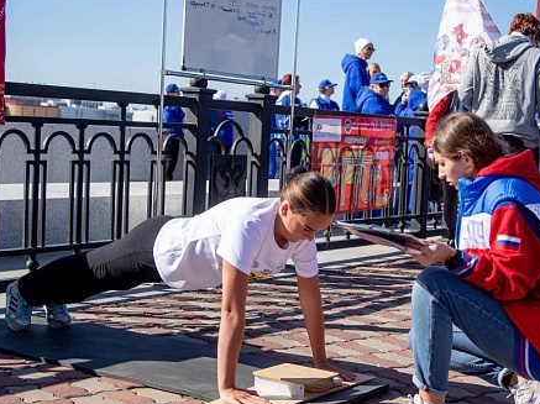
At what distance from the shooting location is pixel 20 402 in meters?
4.04

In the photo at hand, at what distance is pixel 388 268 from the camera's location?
845 cm

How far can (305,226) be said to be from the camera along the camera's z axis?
382 cm

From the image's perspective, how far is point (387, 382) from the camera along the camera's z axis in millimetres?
4495

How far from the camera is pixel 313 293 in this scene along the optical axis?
422 cm

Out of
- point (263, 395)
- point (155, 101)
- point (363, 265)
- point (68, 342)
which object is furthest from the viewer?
point (363, 265)

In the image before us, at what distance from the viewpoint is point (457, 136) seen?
361 cm

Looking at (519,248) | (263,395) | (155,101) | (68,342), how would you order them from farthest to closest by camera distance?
1. (155,101)
2. (68,342)
3. (263,395)
4. (519,248)

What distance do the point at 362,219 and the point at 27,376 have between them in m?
5.53

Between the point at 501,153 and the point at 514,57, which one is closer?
the point at 501,153

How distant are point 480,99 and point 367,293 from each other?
178cm

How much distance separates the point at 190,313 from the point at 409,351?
156 centimetres

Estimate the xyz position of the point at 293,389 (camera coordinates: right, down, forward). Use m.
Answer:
(0.10, 0.82, 4.06)

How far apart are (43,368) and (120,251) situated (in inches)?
26.8

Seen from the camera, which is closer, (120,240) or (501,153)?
(501,153)

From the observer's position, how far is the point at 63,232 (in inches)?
353

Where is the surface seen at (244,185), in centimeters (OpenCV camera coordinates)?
(-21, -13, 760)

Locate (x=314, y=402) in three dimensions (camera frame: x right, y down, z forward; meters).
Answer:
(0.20, 0.88, 4.06)

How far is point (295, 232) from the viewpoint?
3.87m

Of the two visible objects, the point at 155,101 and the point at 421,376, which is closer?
the point at 421,376

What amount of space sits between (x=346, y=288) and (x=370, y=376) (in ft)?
9.12

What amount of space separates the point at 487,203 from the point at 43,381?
2242 mm

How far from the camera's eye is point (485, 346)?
357 centimetres
